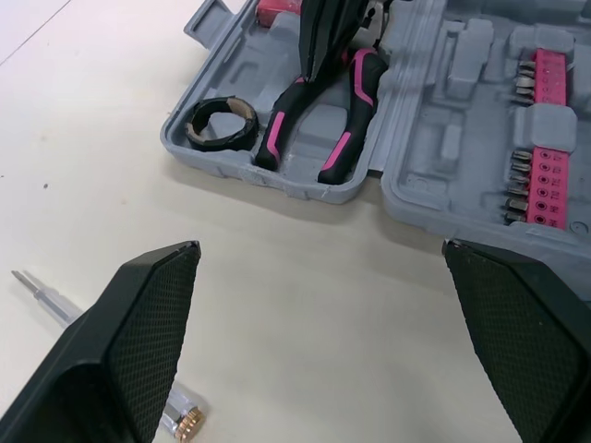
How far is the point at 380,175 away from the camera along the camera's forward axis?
0.201 m

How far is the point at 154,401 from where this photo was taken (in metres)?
0.072

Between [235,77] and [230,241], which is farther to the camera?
[235,77]

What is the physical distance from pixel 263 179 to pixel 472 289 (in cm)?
13.5

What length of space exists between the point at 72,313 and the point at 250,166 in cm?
12.4

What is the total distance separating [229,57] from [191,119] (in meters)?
0.064

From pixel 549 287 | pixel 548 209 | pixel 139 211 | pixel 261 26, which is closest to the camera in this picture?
pixel 549 287

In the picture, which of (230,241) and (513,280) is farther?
(230,241)

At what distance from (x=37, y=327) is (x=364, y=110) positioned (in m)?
0.217

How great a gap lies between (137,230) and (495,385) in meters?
0.197

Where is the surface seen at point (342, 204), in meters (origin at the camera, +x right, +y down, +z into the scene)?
(0.026, -0.010, 0.205)

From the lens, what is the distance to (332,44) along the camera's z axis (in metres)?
0.214

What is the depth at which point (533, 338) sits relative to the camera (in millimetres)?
65

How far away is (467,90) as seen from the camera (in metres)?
0.221

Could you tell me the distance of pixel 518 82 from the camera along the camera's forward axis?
0.220 metres

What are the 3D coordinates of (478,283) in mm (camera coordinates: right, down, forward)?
(44, 14, 86)

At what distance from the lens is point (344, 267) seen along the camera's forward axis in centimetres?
18.7

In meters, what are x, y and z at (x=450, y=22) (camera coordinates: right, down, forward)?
(0.109, -0.140, 0.251)

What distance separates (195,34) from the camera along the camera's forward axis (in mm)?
248

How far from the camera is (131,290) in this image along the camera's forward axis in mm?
66

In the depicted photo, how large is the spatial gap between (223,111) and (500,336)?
20.9 centimetres

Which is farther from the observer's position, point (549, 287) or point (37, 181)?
point (37, 181)

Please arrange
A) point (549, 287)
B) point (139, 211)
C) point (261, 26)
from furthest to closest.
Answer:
1. point (261, 26)
2. point (139, 211)
3. point (549, 287)
